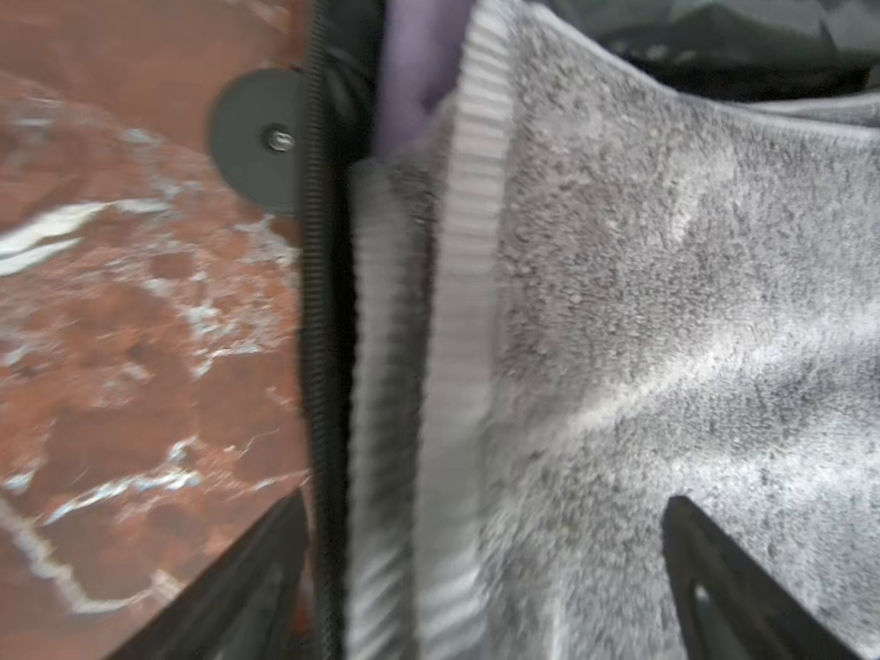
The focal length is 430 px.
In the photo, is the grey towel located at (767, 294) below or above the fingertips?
Above.
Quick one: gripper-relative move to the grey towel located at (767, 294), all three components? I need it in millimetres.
Right by 107 millimeters, then up by 11 millimeters, then forward by 77 millimeters.
